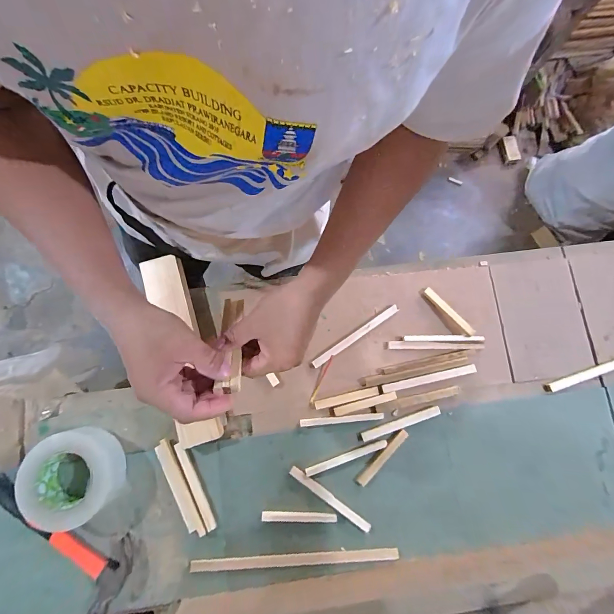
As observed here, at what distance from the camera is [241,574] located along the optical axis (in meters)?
0.507

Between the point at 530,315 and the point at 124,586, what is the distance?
77.5cm

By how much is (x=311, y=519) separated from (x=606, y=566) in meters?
0.423

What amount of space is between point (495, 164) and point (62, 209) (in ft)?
5.879

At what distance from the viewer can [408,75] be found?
206 millimetres

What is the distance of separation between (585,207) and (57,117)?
1.612m

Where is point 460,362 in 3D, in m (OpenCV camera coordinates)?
(0.261, 0.095, 0.563)

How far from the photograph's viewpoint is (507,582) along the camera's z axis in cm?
47.1

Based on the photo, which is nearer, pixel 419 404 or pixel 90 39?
pixel 90 39

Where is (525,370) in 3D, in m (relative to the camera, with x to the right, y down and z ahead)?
(0.375, 0.109, 0.568)

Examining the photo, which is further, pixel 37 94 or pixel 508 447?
pixel 508 447

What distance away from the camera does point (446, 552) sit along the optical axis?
490mm

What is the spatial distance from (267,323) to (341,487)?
33.3 centimetres

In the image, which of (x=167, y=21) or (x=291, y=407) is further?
(x=291, y=407)

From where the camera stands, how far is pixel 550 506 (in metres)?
0.514

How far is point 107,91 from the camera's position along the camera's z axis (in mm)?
210

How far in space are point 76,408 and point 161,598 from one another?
316 mm

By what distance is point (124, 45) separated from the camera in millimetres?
176

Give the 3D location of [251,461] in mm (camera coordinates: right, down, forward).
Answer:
(-89, 248, 535)

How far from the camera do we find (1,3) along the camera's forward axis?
15.6 centimetres

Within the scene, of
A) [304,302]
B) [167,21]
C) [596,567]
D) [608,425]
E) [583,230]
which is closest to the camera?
[167,21]

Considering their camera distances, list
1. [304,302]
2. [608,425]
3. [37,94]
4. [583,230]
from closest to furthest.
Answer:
[37,94] < [304,302] < [608,425] < [583,230]

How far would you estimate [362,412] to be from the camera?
553mm
